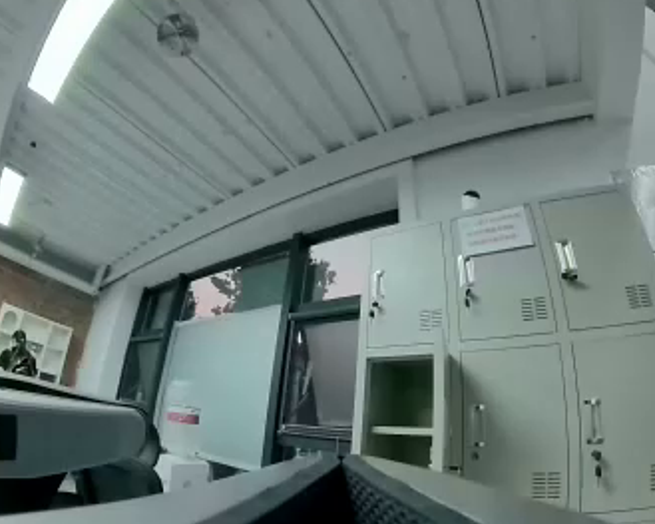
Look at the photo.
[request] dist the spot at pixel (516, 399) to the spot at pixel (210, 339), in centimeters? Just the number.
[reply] 252.7
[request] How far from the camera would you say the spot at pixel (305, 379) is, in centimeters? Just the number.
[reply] 191.1
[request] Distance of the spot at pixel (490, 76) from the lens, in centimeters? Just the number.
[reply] 147.8
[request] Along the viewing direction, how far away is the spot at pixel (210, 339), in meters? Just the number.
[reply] 2.585
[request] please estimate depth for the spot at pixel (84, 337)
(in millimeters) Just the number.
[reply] 3592
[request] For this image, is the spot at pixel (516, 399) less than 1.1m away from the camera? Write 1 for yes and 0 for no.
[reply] 1
